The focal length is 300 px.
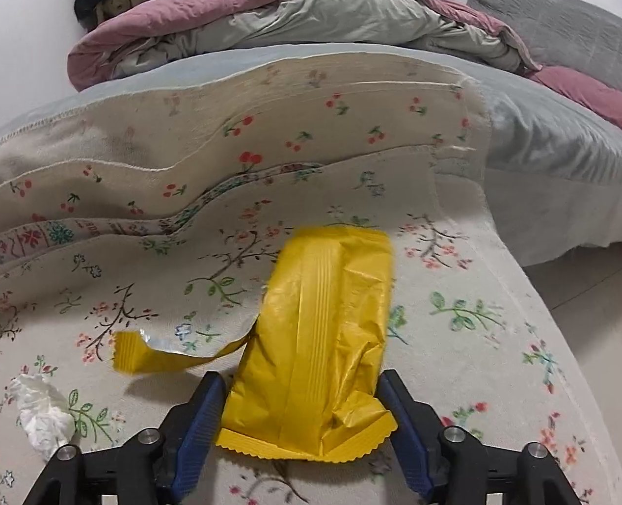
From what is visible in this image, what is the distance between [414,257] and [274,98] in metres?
0.117

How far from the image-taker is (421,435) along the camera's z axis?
0.070 metres

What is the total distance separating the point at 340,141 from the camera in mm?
170

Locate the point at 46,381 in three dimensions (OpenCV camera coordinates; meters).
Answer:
(-0.151, 0.065, 0.111)

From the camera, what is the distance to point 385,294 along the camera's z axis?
5.22 inches

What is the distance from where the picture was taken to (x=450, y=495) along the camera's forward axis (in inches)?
1.83

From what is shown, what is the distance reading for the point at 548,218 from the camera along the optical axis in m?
0.285

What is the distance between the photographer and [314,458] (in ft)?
0.283

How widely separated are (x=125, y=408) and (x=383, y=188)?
0.198 meters

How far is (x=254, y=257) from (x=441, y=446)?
139mm

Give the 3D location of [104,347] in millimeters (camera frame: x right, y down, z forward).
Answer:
(-112, 47, 131)

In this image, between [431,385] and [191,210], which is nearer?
[431,385]

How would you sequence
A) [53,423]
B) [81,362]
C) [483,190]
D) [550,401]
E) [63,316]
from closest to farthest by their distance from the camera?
[53,423] → [550,401] → [81,362] → [63,316] → [483,190]

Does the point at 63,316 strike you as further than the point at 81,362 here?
Yes

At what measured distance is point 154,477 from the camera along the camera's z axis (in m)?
0.052

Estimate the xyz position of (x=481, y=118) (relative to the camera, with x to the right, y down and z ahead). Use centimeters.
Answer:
(12.8, -10.7, 18.8)

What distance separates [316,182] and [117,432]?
174 mm

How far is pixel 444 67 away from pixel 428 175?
3.32 inches

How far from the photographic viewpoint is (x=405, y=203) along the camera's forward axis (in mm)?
202

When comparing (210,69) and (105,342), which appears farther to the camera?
(210,69)

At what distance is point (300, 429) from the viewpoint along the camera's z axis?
0.302ft

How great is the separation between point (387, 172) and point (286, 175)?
0.067 meters

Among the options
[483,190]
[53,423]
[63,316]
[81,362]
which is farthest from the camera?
[483,190]
